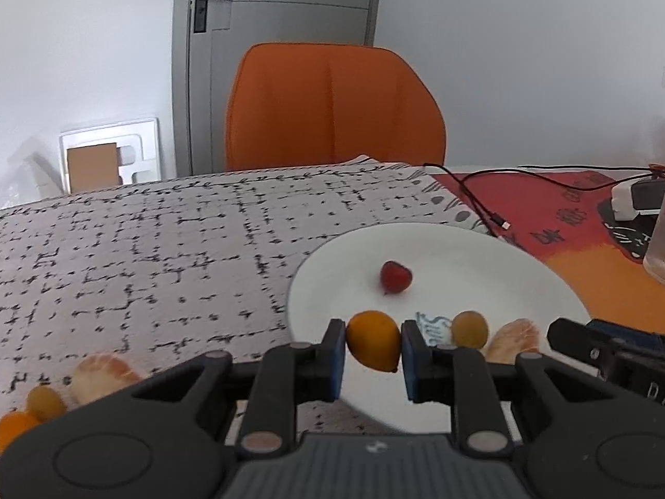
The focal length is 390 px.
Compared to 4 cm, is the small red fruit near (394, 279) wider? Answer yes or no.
No.
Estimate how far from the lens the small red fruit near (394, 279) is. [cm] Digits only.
28.2
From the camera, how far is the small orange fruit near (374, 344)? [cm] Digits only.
13.6
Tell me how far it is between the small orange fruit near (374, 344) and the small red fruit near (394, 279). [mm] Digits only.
148
